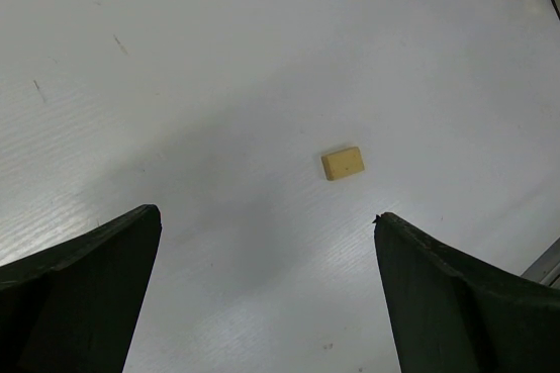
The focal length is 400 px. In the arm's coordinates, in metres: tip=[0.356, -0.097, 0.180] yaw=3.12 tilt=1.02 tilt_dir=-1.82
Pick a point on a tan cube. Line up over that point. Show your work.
Tan cube: at (343, 164)
Going straight down, the gripper lands at: (199, 213)
Offset right in the picture ≈ 0.119 m
Offset up in the picture ≈ 0.043 m
Picture right, in the arm's axes = (cos(yaw), sin(yaw)) = (cos(3.12), sin(3.12)) = (-1.000, 0.022)
Picture up, in the arm's axes = (-sin(yaw), cos(yaw)) = (-0.022, -1.000)
Move = offset right · picture right + offset up · picture up = 0.119 · (-1.000, 0.022) + 0.043 · (-0.022, -1.000) = (-0.120, -0.040) m
New position = tip + move = (0.356, -0.097) + (-0.120, -0.040) = (0.236, -0.137) m
Length of the move = √((-0.120)² + (-0.040)²) = 0.126 m
Lined up before moving (within 0.02 m)? 0.126 ≥ 0.02, so no
